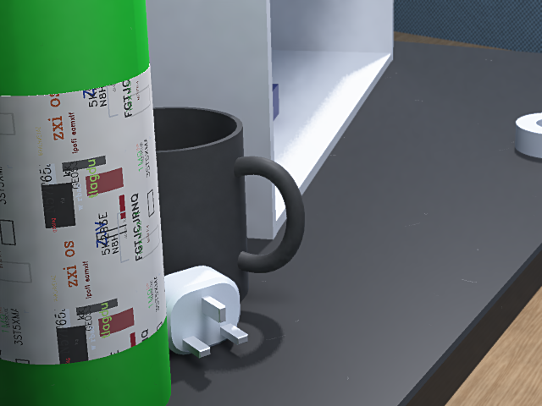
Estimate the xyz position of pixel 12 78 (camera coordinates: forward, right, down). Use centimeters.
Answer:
(42.2, -9.8, -4.7)

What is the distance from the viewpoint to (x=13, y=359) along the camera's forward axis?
466mm

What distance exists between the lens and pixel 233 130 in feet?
2.006

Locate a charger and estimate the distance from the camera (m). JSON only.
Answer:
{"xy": [201, 310], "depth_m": 0.549}

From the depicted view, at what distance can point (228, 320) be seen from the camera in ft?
1.838

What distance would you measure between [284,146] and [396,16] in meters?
4.264

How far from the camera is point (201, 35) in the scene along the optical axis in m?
0.661

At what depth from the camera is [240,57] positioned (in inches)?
25.95

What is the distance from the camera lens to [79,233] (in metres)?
0.447

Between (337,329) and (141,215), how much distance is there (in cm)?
15.3

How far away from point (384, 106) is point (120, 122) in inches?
22.26

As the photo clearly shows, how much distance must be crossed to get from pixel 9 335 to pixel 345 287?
0.725 ft

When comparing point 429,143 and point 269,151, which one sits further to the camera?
point 429,143

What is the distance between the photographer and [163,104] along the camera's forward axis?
2.237ft

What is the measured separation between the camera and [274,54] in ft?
3.790

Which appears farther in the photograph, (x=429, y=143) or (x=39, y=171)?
(x=429, y=143)

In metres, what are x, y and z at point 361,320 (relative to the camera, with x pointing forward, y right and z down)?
(0.585, 0.047, 0.062)

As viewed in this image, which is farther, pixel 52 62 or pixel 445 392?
pixel 445 392
